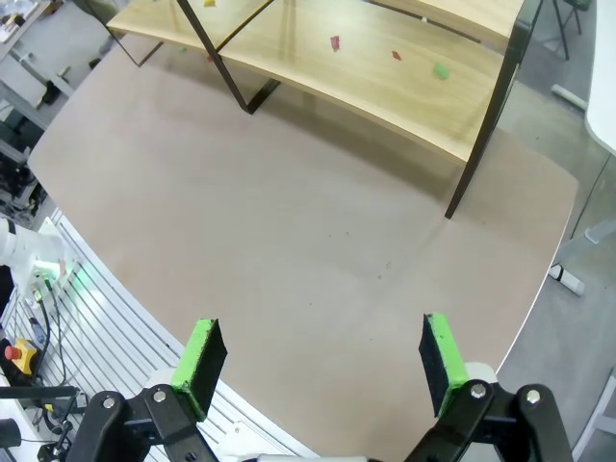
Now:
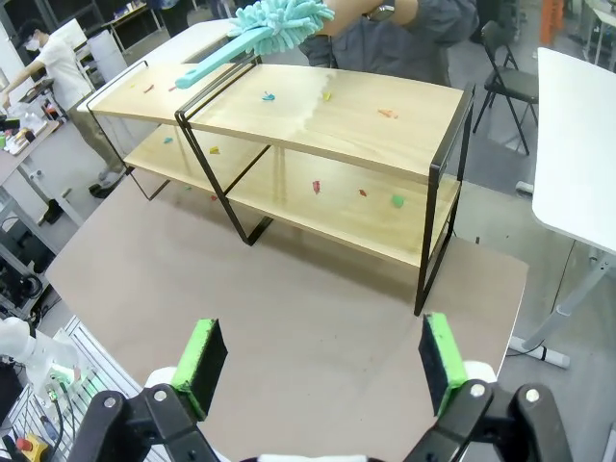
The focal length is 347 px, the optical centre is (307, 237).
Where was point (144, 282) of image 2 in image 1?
[127, 160]
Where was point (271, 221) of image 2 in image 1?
[278, 85]
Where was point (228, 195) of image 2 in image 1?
[222, 52]
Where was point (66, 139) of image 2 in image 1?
[66, 16]
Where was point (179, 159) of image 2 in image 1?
[168, 16]
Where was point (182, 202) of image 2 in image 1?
[175, 66]
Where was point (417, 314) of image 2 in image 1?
[448, 216]
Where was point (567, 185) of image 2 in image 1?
out of view
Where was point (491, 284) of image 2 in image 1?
[537, 194]
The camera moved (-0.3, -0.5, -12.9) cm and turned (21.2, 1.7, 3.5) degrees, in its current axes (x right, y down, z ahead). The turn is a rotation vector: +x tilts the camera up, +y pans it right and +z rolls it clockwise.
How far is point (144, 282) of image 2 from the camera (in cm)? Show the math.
Same point in image 1: (127, 160)
Lens distortion: too large to triangulate
Estimated depth ~ 78.1 cm
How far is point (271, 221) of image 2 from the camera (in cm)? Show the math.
Same point in image 1: (278, 85)
Lens distortion: too large to triangulate
Estimated depth ~ 81.6 cm
